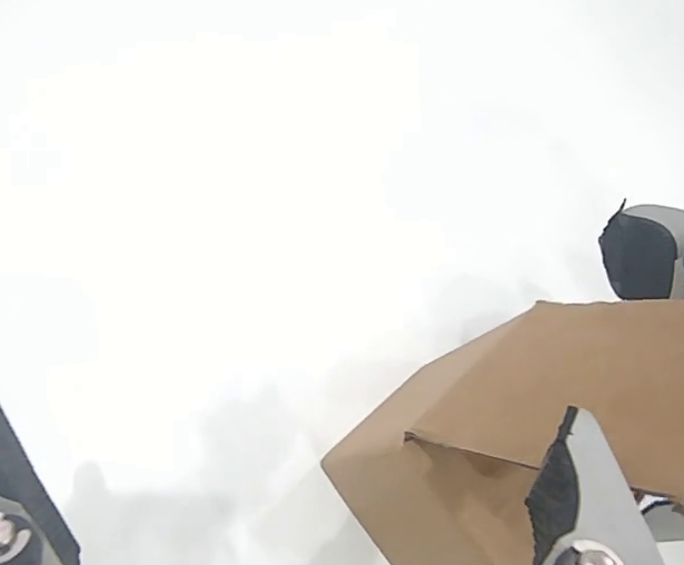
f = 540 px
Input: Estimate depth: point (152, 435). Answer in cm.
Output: 20.9
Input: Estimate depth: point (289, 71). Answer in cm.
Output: 31.6
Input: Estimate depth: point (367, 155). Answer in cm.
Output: 31.3
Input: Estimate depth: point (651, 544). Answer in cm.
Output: 8.5
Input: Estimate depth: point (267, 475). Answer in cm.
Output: 22.0
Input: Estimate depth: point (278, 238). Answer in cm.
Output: 27.0
